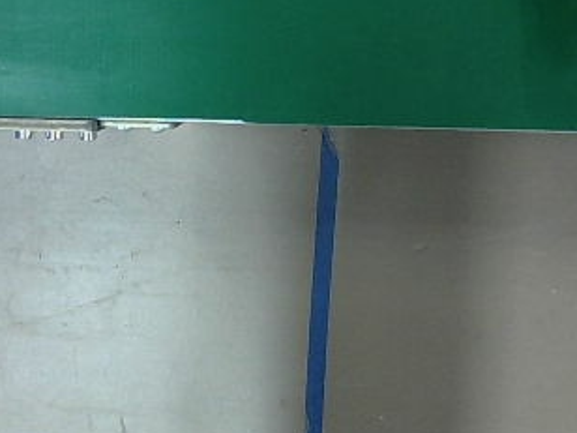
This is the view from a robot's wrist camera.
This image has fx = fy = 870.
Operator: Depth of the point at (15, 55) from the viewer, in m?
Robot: Somewhere near 0.369 m.
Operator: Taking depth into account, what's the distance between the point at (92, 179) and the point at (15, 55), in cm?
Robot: approx 9.8 cm
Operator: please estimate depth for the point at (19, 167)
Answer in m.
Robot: Maybe 0.449 m.
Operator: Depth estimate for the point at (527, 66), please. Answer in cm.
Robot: It's roughly 37.8 cm from the lens.
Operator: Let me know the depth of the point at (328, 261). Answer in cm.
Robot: Somewhere near 46.4 cm.
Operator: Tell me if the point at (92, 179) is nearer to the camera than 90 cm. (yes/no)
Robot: Yes.
